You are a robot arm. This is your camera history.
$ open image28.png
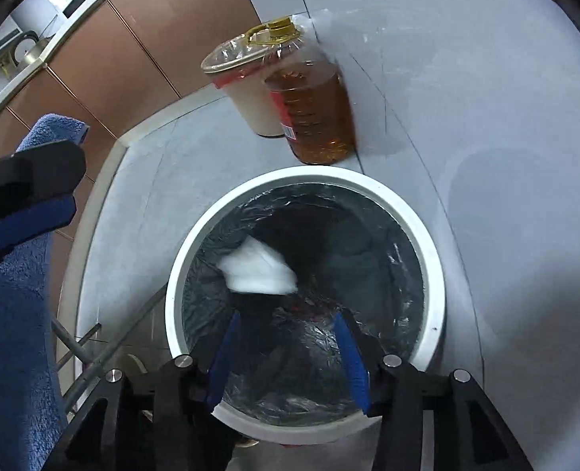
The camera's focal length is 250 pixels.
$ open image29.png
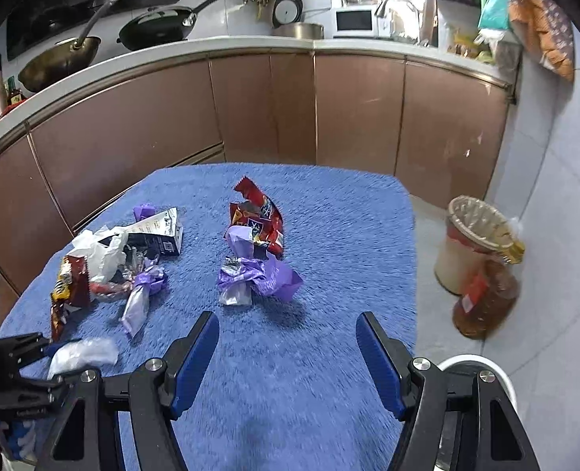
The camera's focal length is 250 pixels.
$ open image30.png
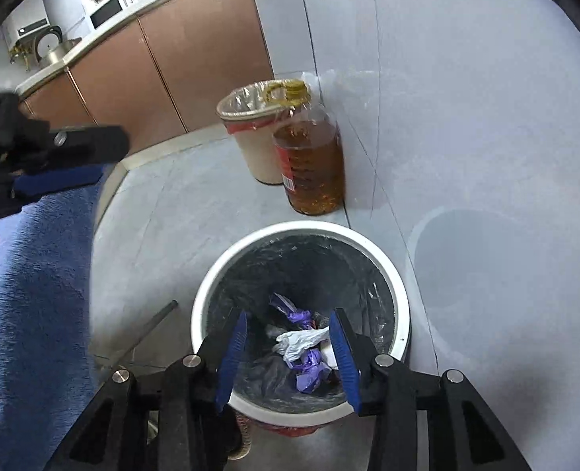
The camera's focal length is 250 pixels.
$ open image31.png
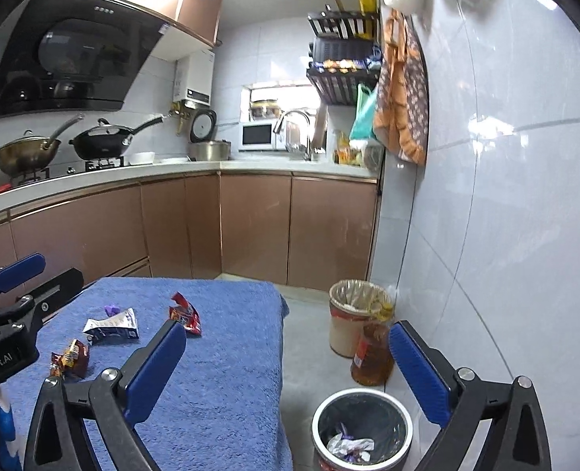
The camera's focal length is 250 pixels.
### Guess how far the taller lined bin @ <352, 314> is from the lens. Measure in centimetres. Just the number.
89.4

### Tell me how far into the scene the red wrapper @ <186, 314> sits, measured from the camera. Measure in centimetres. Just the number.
44.0

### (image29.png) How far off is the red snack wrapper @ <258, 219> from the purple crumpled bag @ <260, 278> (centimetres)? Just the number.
8.0

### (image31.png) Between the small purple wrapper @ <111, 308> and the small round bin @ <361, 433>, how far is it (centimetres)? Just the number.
73.7

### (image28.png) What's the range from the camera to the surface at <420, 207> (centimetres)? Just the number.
20.1

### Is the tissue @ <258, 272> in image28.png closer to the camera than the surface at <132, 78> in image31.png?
yes

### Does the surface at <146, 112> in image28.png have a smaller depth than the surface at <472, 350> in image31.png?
no

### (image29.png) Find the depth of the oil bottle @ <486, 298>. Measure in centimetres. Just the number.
51.2

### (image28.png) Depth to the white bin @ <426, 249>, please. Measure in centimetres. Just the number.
17.2

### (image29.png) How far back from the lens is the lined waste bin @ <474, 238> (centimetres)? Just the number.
57.2

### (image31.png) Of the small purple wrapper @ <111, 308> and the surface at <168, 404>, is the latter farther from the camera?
no

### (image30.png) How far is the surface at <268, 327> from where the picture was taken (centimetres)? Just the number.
40.5

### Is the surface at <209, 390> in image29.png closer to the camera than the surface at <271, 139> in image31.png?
yes

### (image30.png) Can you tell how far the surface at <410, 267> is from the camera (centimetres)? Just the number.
23.4

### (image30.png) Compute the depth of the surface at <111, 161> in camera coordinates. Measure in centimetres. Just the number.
8.7

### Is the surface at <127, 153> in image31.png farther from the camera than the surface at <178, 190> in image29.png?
yes

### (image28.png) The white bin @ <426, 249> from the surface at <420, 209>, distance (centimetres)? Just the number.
4.8

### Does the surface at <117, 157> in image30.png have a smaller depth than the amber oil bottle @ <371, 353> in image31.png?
yes

